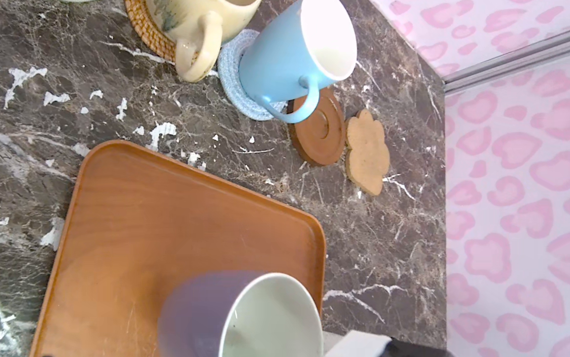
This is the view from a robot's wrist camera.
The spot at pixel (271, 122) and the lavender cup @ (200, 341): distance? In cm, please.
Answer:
28.4 centimeters.
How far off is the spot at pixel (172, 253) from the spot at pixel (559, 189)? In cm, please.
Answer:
72.6 centimeters.
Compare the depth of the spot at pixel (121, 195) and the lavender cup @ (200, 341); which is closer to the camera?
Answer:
The lavender cup @ (200, 341).
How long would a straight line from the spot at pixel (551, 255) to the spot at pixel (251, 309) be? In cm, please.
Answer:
65.5 centimeters.
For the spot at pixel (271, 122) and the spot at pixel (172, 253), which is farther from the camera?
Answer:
The spot at pixel (271, 122).
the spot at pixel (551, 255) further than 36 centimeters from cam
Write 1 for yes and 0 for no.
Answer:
1
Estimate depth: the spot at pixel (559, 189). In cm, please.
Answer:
72.3 centimeters.
